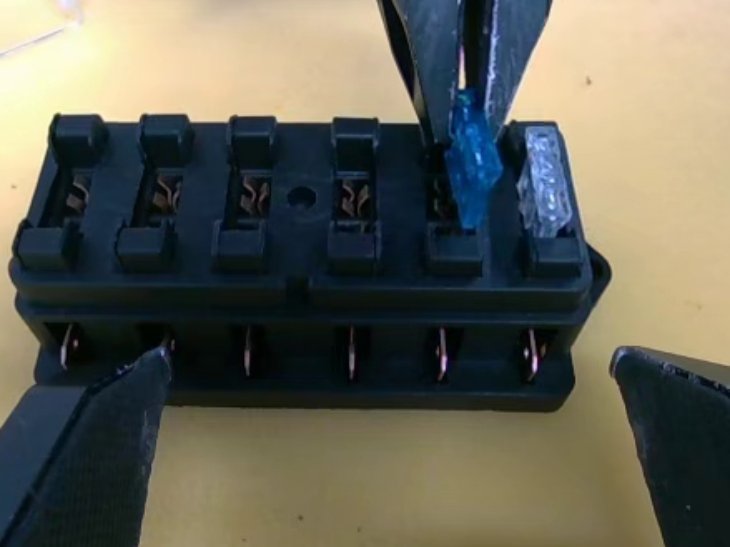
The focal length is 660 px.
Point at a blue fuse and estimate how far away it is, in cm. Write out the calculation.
Pixel: (474, 178)
Edges: (458, 88), (485, 215)
Span in pixels = sqrt((485 - 458)**2 + (215 - 88)**2) = 130 px
Real span ~ 2.0 cm
Distance = focal length * real span / span in pixels = 660 * 2.0 / 130 = 10.2 cm
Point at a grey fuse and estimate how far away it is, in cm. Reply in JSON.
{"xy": [547, 185], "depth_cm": 10.0}
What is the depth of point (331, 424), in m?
0.12
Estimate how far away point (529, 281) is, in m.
0.10
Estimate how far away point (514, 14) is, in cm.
9.2
